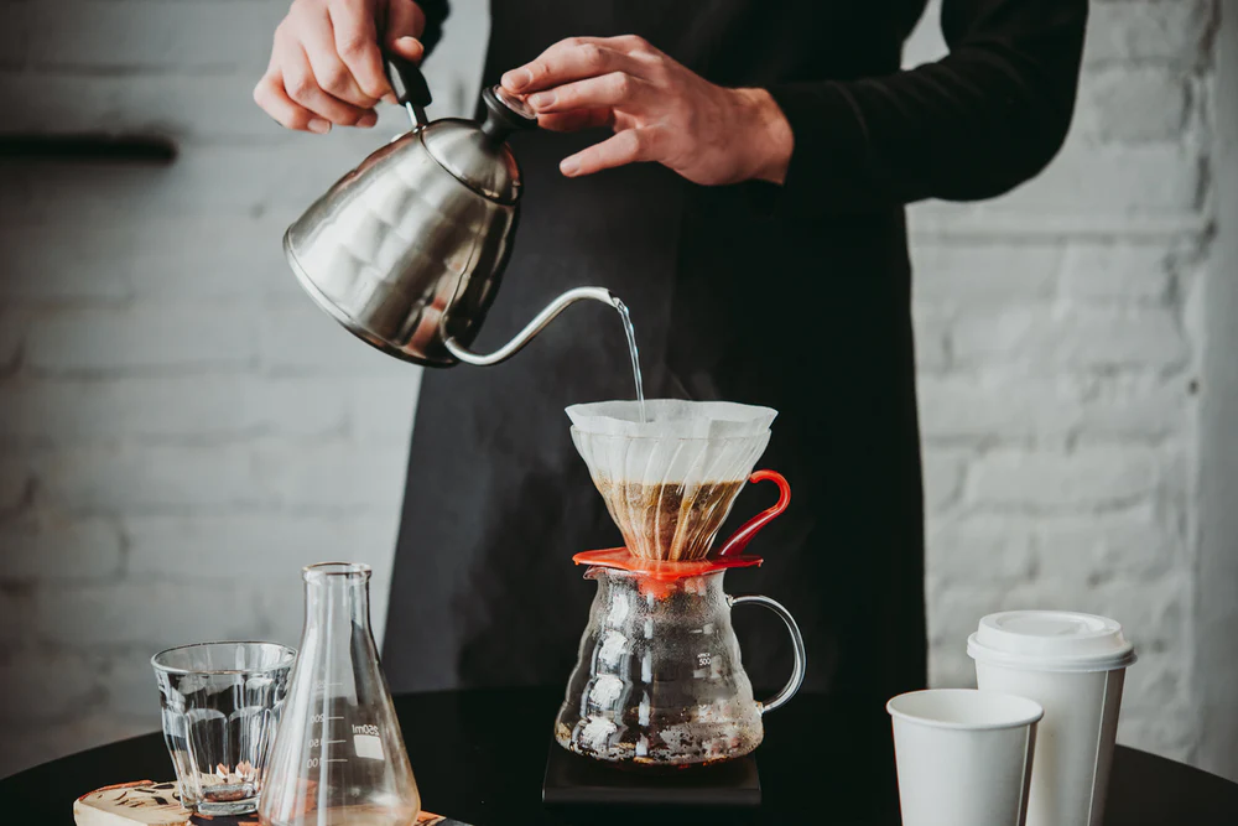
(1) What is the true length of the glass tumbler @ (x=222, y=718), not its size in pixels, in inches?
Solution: 4
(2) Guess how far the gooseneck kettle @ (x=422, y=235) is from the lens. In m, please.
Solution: 1.13
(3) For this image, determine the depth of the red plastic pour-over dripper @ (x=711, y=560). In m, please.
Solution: 1.05
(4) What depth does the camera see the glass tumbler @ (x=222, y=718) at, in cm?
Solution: 101
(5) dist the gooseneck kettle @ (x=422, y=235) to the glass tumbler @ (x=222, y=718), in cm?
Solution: 31
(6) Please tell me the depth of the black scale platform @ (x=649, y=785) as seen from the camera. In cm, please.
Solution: 100
